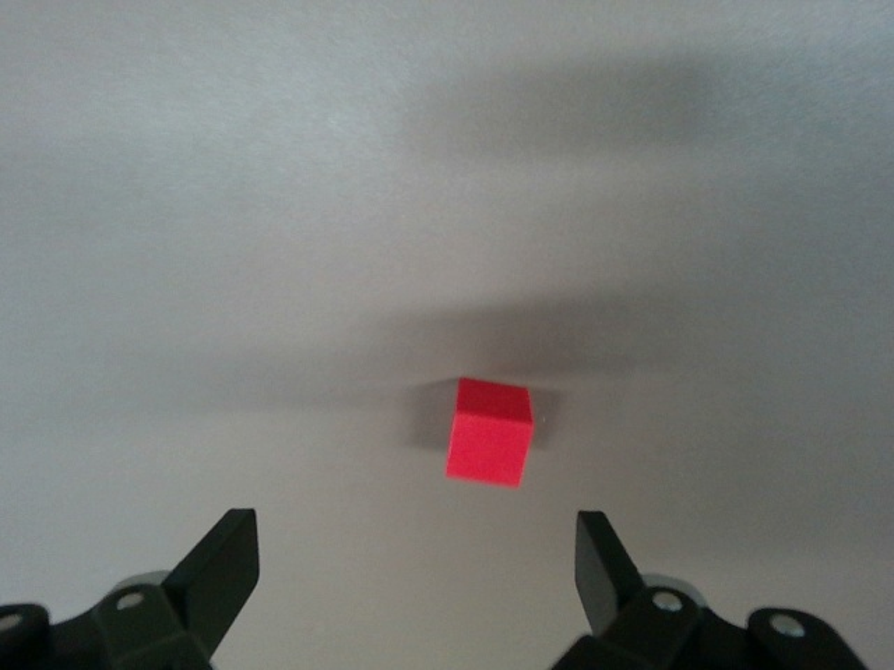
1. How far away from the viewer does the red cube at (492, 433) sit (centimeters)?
The camera is 23.0 cm from the red cube at (492, 433).
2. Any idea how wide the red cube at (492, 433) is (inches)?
Around 1.3 in across.
